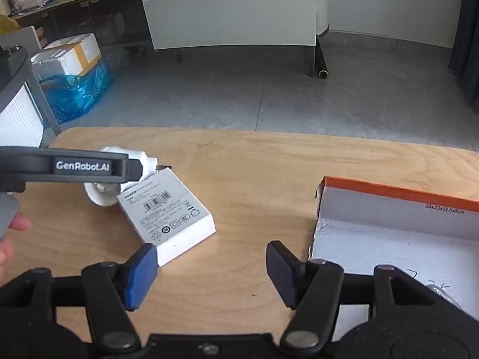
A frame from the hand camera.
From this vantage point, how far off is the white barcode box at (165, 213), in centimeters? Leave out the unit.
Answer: 26.3
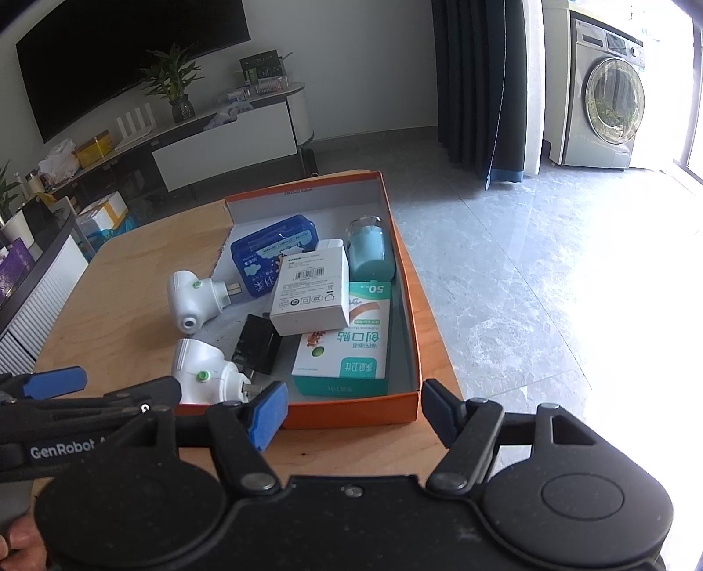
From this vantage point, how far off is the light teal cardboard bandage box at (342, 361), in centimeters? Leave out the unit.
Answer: 24.8
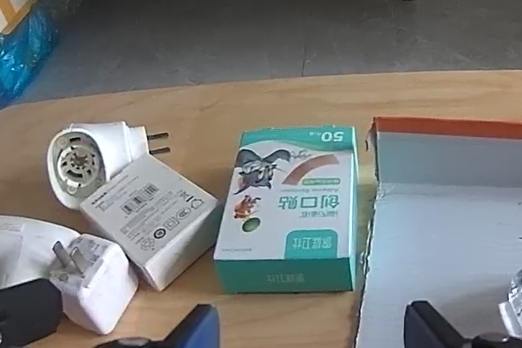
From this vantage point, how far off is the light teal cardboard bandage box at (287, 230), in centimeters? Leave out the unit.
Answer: 28.3
